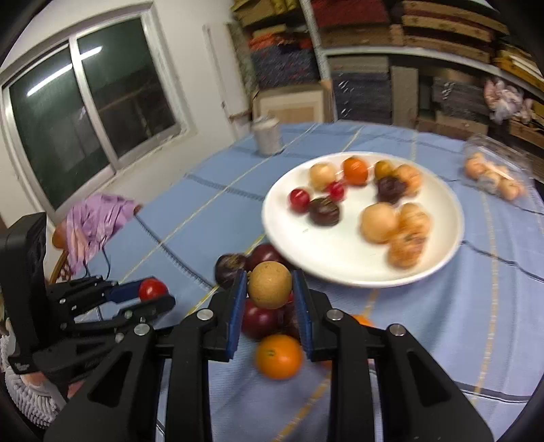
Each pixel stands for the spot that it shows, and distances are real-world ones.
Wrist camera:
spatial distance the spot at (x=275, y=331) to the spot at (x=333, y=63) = 145.1 cm
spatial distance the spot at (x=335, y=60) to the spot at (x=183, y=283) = 142.9 cm
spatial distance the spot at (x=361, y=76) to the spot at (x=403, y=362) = 140.5 cm
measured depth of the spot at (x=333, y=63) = 99.6 cm
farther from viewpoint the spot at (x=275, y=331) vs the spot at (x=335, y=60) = the spot at (x=335, y=60)
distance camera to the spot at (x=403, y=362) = 4.6 cm
